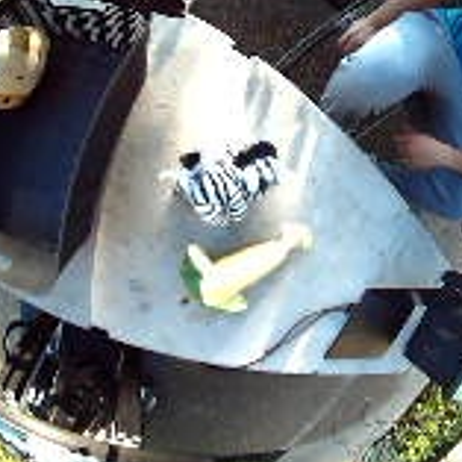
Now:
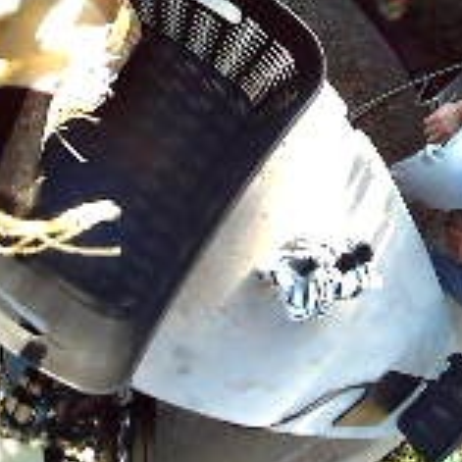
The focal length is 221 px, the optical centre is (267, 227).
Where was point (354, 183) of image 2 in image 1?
[254, 100]
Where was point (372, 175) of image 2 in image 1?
[274, 90]
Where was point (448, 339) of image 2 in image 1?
[432, 254]
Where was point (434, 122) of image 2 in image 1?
[348, 37]
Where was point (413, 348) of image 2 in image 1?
[389, 264]
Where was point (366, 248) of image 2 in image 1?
[265, 145]
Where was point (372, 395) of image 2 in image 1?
[357, 319]
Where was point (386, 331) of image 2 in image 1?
[347, 243]
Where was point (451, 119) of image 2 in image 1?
[365, 29]
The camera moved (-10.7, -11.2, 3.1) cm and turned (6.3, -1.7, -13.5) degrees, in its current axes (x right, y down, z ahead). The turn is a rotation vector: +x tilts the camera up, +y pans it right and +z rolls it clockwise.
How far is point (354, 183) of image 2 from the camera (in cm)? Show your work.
In image 1: (254, 100)
Lens distortion: too large to triangulate
Depth by eye ≈ 34.5 cm
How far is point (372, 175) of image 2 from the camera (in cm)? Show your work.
In image 1: (274, 90)
Lens distortion: too large to triangulate
Depth by eye ≈ 35.5 cm
